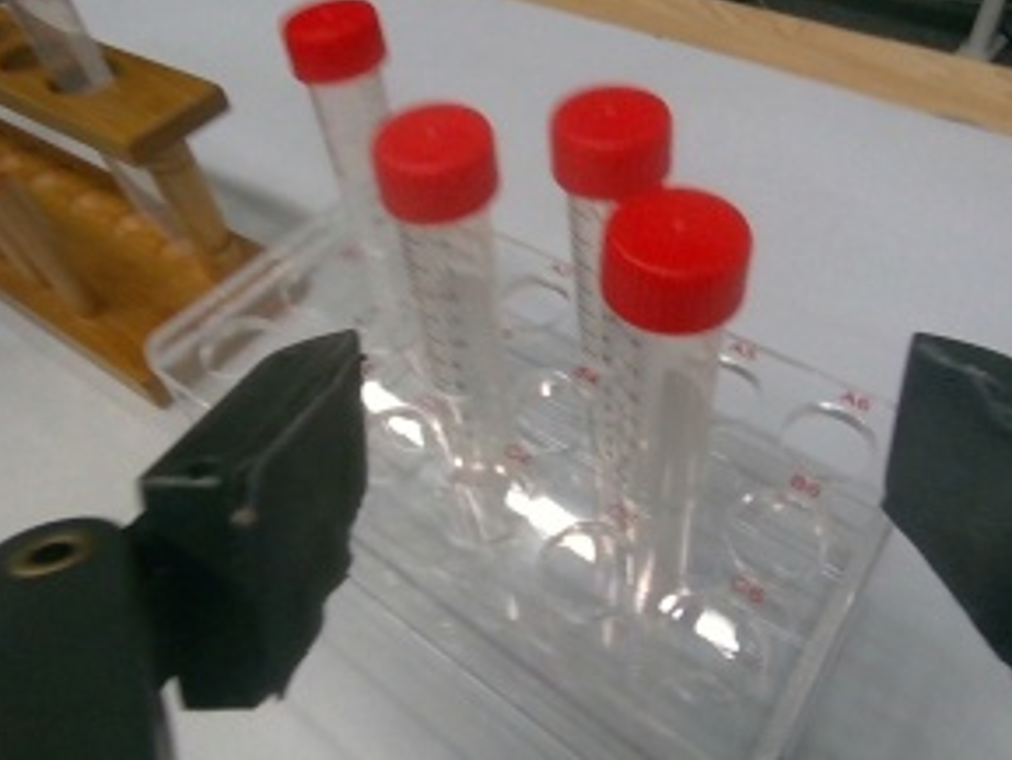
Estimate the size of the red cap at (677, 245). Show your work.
Real size ≈ 2.1 cm
Opposite edges: (677, 190), (677, 334)
Size in pixels = 334 - 190 = 144 px
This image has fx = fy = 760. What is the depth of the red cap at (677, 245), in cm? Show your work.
Depth = focal length * real size / size in pixels = 760 * 2.1 / 144 = 11.1 cm
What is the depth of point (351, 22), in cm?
15.7
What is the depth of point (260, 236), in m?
0.315
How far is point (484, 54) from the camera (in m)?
0.405
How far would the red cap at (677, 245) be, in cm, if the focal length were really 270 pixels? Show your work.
Depth = focal length * real size / size in pixels = 270 * 2.1 / 144 = 3.9 cm
